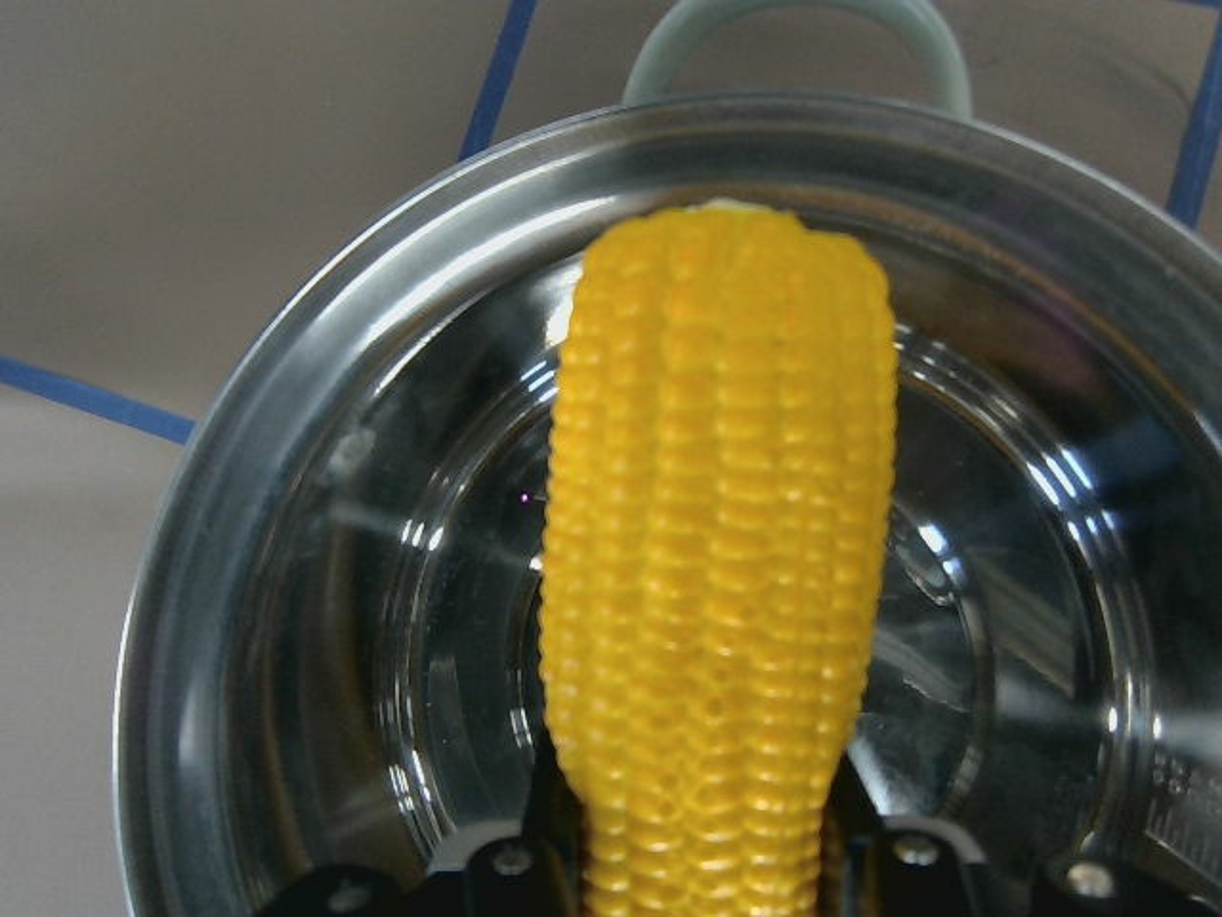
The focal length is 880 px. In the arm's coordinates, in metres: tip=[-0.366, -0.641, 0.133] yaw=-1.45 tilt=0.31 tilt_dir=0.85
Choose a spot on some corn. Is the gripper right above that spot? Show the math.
Corn: pixel (718, 486)
Spot straight below the gripper: (684, 778)
Error right in the picture ≈ 0.011 m
Error up in the picture ≈ 0.050 m
Picture right, in the arm's axes = (cos(yaw), sin(yaw)) = (cos(-1.45), sin(-1.45)) = (0.121, -0.993)
Picture up, in the arm's axes = (-sin(yaw), cos(yaw)) = (0.993, 0.121)
Move = error right · picture right + error up · picture up = 0.011 · (0.121, -0.993) + 0.050 · (0.993, 0.121) = (0.051, -0.005) m
Goal = tip + move = (-0.366, -0.641) + (0.051, -0.005) = (-0.315, -0.646) m
Distance to move = √(0.051² + (-0.005)²) = 0.051 m
Lined up (within 0.02 m)? 0.051 ≥ 0.02, so no
